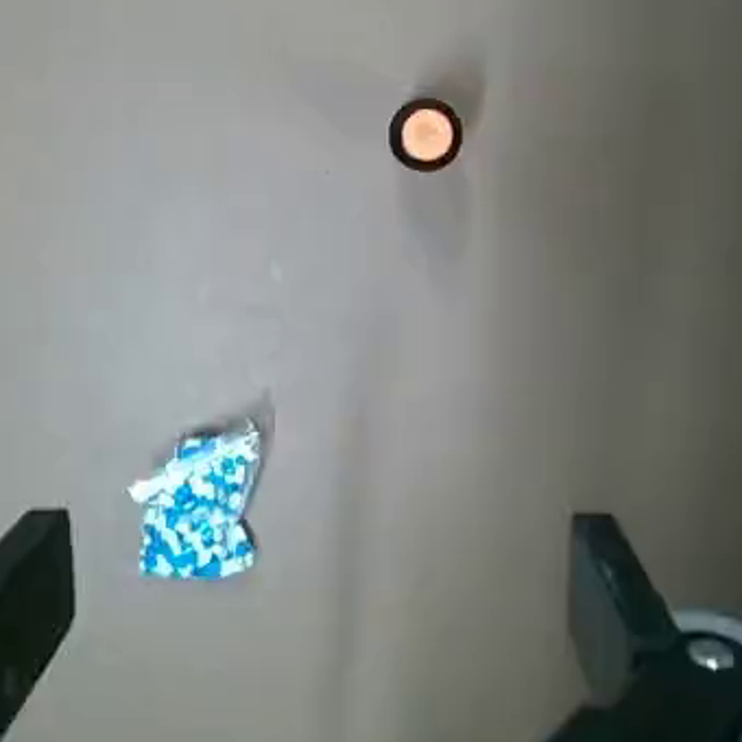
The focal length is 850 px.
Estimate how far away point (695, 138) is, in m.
0.578
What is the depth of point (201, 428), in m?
0.614
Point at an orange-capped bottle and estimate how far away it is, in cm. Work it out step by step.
Pixel: (426, 134)
Opposite edges: (389, 135), (463, 135)
Size in pixels = 463 - 389 = 74 px
True size ~ 4.4 cm
Distance from the camera = focal length * true size / size in pixels = 850 * 4.4 / 74 = 50.5 cm
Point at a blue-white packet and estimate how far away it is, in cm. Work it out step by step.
Pixel: (197, 503)
Opposite edges: (196, 433), (196, 579)
Size in pixels = 579 - 433 = 146 px
True size ~ 10.6 cm
Distance from the camera = focal length * true size / size in pixels = 850 * 10.6 / 146 = 61.7 cm
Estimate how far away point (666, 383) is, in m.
0.600
